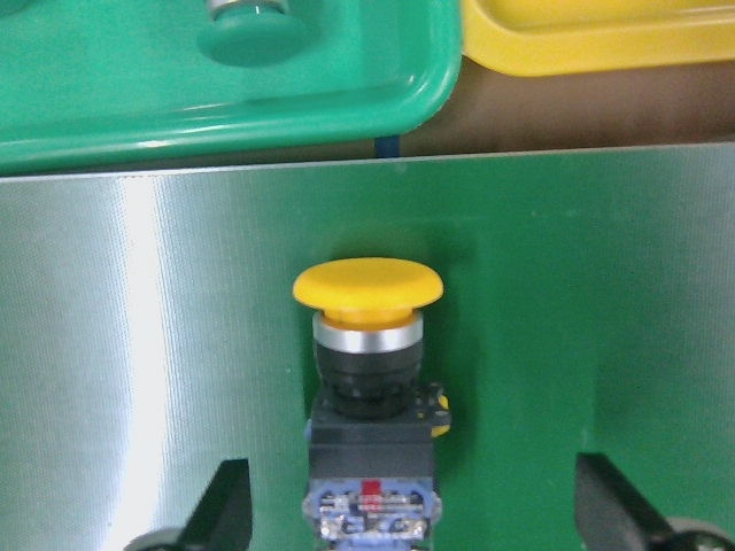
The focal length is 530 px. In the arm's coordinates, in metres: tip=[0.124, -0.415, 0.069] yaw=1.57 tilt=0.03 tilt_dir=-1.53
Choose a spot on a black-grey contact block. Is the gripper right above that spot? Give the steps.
Black-grey contact block: at (370, 449)
Spot straight below the gripper: (410, 471)
Offset right in the picture ≈ -0.011 m
Offset up in the picture ≈ 0.014 m
Picture right, in the arm's axes = (cos(yaw), sin(yaw)) = (cos(1.57), sin(1.57)) = (0.001, 1.000)
Picture up, in the arm's axes = (-sin(yaw), cos(yaw)) = (-1.000, 0.001)
Move = offset right × picture right + offset up × picture up = -0.011 × (0.001, 1.000) + 0.014 × (-1.000, 0.001) = (-0.014, -0.011) m
New position = tip + move = (0.124, -0.415) + (-0.014, -0.011) = (0.110, -0.426) m
Distance to move = √((-0.014)² + (-0.011)²) = 0.018 m
Lined up (within 0.02 m)? 0.018 < 0.02, so yes
